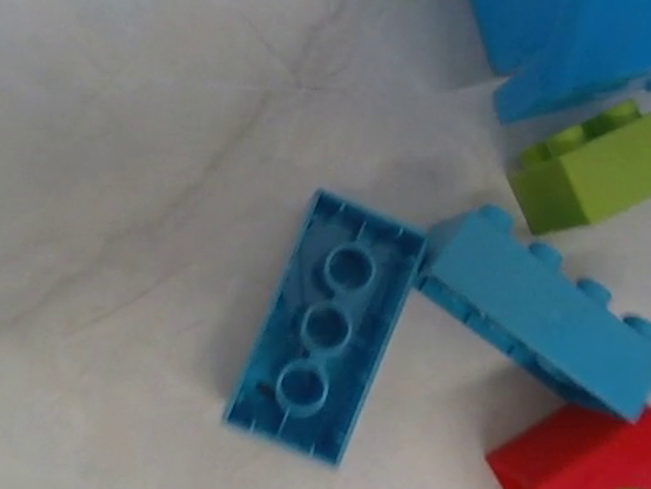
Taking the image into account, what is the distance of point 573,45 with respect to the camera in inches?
5.31

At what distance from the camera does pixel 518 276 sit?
16.2 cm

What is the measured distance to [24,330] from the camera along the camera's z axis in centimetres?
17.4

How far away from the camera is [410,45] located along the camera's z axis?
196 mm

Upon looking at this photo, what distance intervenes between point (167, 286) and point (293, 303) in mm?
38

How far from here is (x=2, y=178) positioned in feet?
0.579

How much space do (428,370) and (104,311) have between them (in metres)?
0.093

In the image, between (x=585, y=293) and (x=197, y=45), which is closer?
(x=585, y=293)

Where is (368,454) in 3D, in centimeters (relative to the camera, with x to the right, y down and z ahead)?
(1.2, 6.0, 18.4)

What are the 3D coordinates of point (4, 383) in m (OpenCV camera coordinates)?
(-0.089, 0.038, 0.172)

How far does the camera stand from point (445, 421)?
188 millimetres

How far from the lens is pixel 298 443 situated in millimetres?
161

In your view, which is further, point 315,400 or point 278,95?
point 278,95

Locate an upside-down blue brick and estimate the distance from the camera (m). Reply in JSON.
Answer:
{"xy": [323, 325], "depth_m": 0.167}

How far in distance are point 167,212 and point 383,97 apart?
71 mm

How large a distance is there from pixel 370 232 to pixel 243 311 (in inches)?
1.67

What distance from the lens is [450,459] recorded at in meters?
0.187
